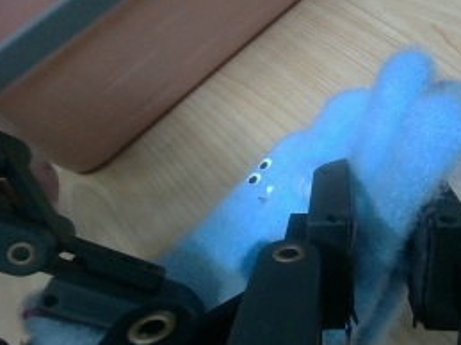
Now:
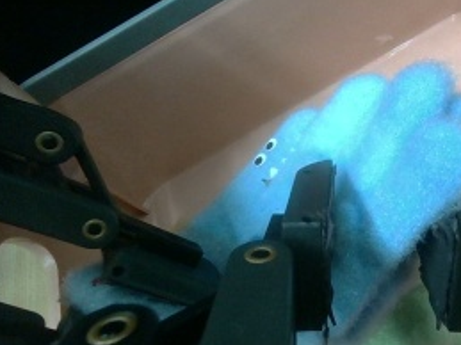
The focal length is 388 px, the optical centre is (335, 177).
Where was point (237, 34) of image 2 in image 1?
out of view
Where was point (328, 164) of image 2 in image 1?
moved
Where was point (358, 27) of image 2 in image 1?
out of view
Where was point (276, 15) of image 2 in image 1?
out of view
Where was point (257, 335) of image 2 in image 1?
on the gripper
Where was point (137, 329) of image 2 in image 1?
on the gripper
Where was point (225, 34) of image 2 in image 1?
out of view
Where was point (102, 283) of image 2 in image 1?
on the gripper
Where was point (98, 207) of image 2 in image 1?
on the gripper
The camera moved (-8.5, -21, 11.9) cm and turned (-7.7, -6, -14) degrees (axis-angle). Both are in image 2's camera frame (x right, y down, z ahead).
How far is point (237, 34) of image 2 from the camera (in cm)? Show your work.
In image 1: out of view, so can't triangulate
Depth by eye: about 18.1 cm
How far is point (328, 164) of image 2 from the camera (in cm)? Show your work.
In image 1: it moved, so can't triangulate
Depth by eye: about 10.4 cm
